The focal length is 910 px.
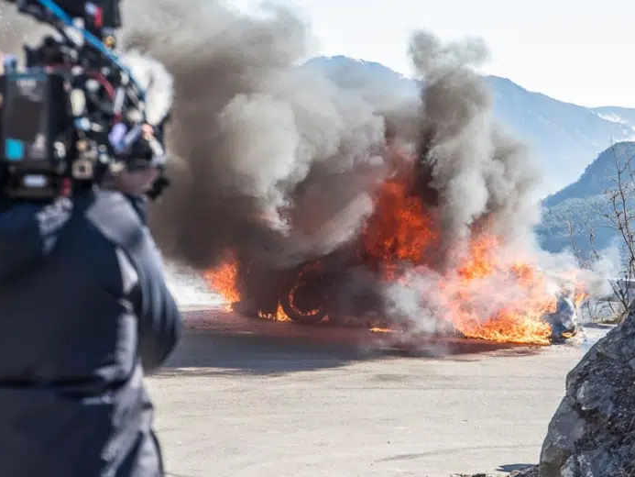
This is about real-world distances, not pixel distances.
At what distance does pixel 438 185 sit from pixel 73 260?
2126 centimetres

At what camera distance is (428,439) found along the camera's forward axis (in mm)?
8749

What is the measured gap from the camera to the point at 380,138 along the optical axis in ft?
76.8

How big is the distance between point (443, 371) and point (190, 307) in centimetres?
1330

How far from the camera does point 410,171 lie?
23484mm

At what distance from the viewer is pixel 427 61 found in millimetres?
24534

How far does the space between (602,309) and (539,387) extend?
13714 mm

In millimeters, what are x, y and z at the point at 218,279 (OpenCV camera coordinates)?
(-2612, 1076, 24016)

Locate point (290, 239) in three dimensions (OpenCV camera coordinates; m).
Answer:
(-0.63, 0.03, 21.47)

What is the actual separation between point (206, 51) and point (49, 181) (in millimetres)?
21018

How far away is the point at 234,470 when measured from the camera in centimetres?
734

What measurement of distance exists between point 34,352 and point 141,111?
1.89 feet

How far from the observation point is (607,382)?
536 cm

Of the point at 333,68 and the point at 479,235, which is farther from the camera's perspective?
the point at 333,68

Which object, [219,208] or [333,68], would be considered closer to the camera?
[219,208]

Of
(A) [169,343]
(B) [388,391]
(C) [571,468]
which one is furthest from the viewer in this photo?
(B) [388,391]

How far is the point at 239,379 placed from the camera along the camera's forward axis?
12.4m

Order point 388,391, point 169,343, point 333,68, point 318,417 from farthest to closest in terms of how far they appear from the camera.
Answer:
point 333,68, point 388,391, point 318,417, point 169,343

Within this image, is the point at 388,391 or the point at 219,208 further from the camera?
the point at 219,208

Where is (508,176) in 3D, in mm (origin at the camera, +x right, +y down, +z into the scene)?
(5125, -1664, 24516)

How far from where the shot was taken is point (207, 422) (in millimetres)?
9353

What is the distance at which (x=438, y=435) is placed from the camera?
8.98 meters

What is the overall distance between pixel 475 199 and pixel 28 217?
2132 centimetres
